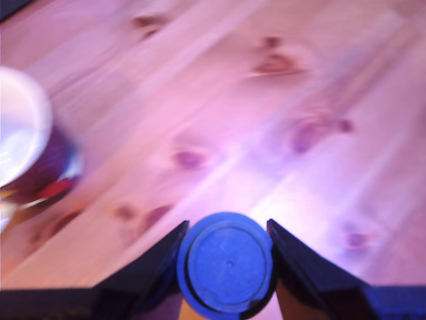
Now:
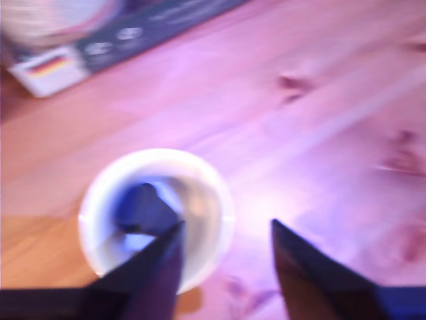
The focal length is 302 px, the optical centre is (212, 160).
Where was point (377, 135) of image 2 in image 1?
[242, 47]
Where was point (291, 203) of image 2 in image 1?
[168, 125]
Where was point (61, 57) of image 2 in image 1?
out of view
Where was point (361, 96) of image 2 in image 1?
[220, 17]
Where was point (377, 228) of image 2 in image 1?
[259, 129]
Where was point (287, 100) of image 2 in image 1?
[146, 36]
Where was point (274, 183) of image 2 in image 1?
[147, 111]
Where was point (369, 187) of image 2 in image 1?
[244, 94]
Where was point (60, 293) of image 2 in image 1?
on the gripper
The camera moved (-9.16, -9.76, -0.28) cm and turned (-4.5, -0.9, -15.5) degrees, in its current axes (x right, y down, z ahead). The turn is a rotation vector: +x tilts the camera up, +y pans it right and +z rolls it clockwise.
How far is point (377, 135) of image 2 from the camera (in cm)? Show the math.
Match in image 1: (242, 47)
Lens distortion: small
With the camera's turn undone = (242, 47) rotated by (4.5, 0.9, 15.5) degrees = (281, 32)
Shift in y = 32 - 135 = -103 px
Pixels from centre = 32 - 160 = -128 px
Depth = (focal length · move down - pixels from centre · move ahead) / shift = (302 · (-9.76) - (-128) · (-0.28)) / (-103) = (-2947.52 - 35.84) / (-103) = -2983.36 / (-103) = 29.0 cm
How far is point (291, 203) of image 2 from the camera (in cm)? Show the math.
Match in image 1: (168, 125)
Lens distortion: small
With the camera's turn undone = (168, 125) rotated by (4.5, 0.9, 15.5) degrees = (186, 91)
Shift in y = 91 - 203 = -112 px
Pixels from centre = 91 - 160 = -69 px
Depth = (focal length · move down - pixels from centre · move ahead) / shift = (302 · (-9.76) - (-69) · (-0.28)) / (-112) = (-2947.52 - 19.32) / (-112) = -2966.84 / (-112) = 26.5 cm
